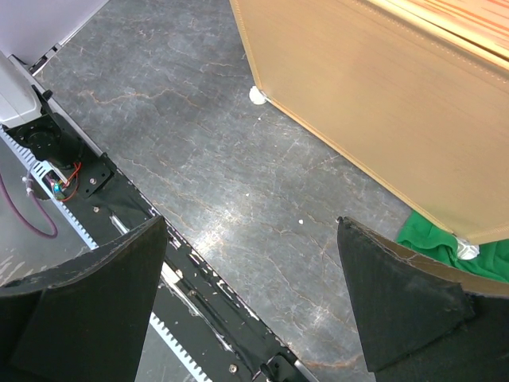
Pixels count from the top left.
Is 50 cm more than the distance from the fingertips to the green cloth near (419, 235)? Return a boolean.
true

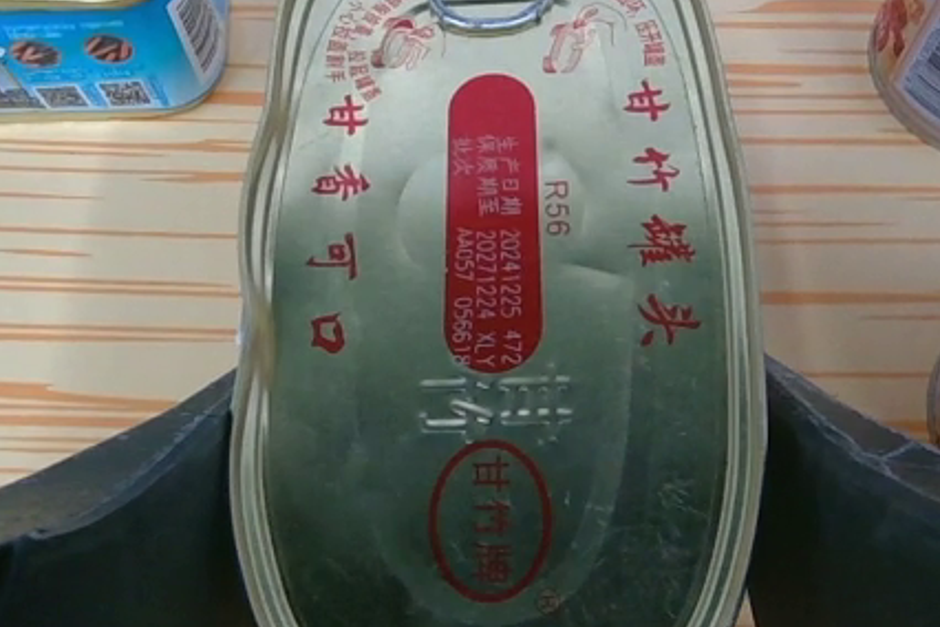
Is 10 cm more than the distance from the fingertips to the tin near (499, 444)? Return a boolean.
true

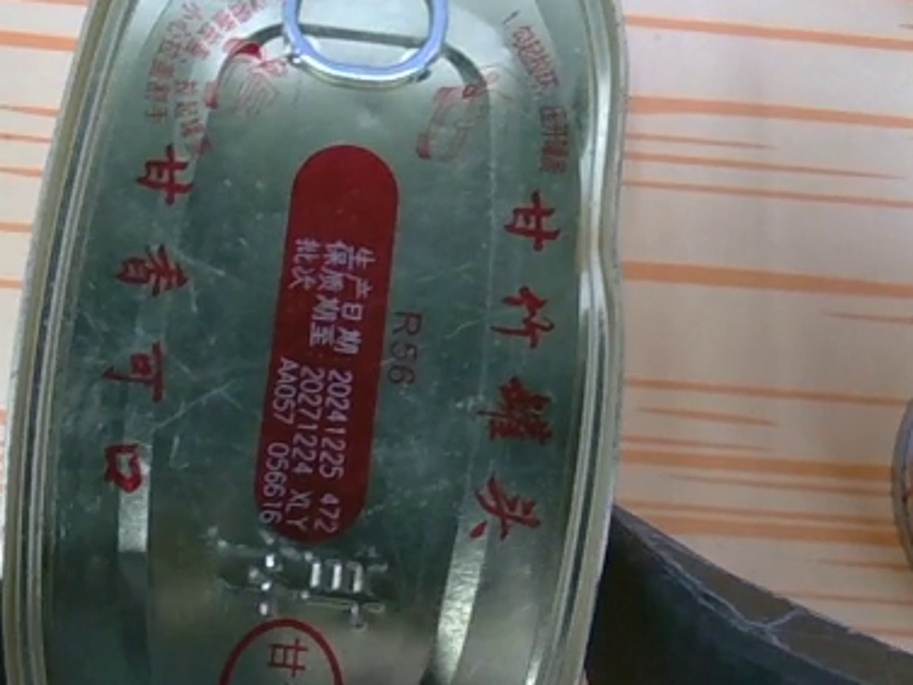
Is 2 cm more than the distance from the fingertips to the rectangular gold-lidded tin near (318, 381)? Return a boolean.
false

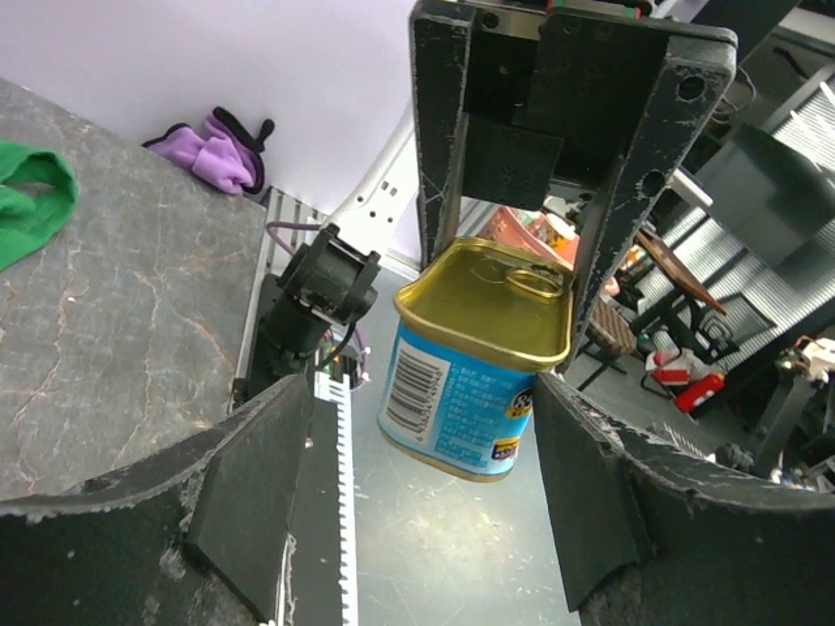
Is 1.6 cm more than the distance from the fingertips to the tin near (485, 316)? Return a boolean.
false

